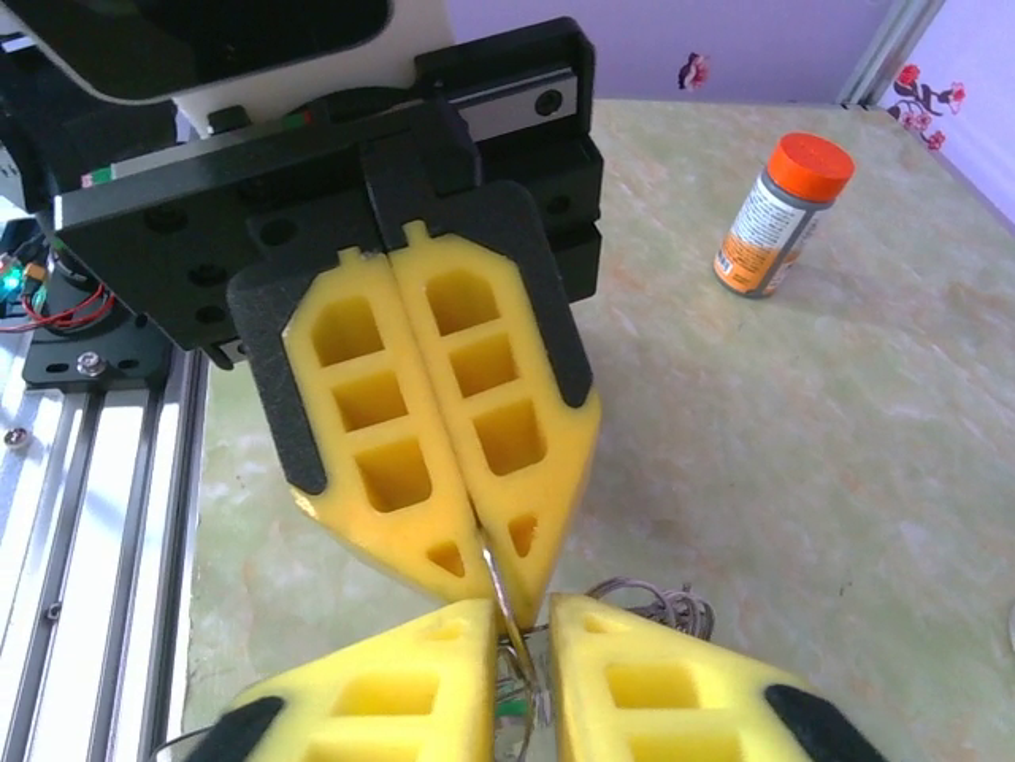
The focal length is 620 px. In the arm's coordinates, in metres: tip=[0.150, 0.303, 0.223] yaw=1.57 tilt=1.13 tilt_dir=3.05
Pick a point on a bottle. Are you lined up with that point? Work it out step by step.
Bottle: at (809, 170)
Where the gripper would land if lowered straight down: (523, 624)
Offset right in the picture ≈ 0.207 m
Offset up in the picture ≈ 0.314 m
Picture right, in the arm's axes = (cos(yaw), sin(yaw)) = (cos(1.57), sin(1.57)) = (0.001, 1.000)
Picture up, in the arm's axes = (-sin(yaw), cos(yaw)) = (-1.000, 0.001)
Move = offset right * picture right + offset up * picture up = 0.207 * (0.001, 1.000) + 0.314 * (-1.000, 0.001) = (-0.314, 0.207) m
Goal = tip + move = (0.150, 0.303) + (-0.314, 0.207) = (-0.164, 0.510) m
Length of the move = sqrt((-0.314)^2 + 0.207^2) = 0.376 m
Lined up (within 0.02 m)? 0.376 >= 0.02, so no
